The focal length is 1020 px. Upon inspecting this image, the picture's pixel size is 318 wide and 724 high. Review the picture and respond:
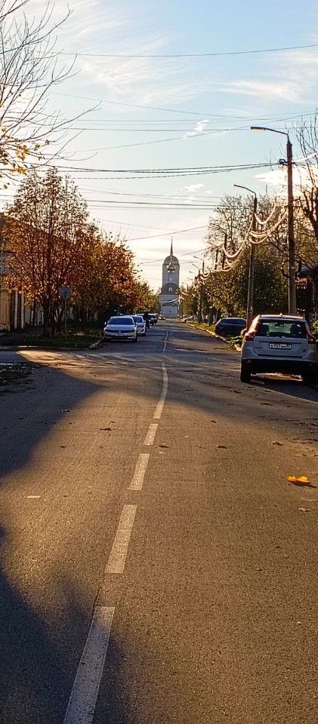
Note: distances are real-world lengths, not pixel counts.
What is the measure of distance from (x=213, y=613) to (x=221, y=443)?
278 inches

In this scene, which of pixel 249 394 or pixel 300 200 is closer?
pixel 249 394

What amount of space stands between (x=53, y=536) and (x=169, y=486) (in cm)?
233

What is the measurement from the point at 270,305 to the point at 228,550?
56497 millimetres

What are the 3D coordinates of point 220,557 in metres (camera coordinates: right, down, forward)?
(0.42, 1.35, 7.08)

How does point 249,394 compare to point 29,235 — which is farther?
point 29,235

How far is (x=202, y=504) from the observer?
29.2ft

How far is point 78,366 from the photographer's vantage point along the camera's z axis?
30.1 meters

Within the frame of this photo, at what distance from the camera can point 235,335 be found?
6224 cm

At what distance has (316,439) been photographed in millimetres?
13658

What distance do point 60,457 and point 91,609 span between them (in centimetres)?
558

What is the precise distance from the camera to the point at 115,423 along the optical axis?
14.8 metres

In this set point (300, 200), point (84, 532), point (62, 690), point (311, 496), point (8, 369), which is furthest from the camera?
point (300, 200)

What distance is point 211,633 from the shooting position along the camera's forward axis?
213 inches

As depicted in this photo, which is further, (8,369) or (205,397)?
(8,369)

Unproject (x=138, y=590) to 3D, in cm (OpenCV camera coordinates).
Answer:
(-12, 137, 619)

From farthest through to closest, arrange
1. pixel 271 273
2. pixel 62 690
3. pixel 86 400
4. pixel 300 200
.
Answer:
pixel 271 273
pixel 300 200
pixel 86 400
pixel 62 690

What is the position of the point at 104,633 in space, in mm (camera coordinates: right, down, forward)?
(-282, 1406, 5348)

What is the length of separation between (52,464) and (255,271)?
5443 cm

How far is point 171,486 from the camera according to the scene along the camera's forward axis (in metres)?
9.71

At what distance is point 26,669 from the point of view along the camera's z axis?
4807mm

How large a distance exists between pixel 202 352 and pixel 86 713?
39.5m

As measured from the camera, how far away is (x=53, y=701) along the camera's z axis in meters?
4.42
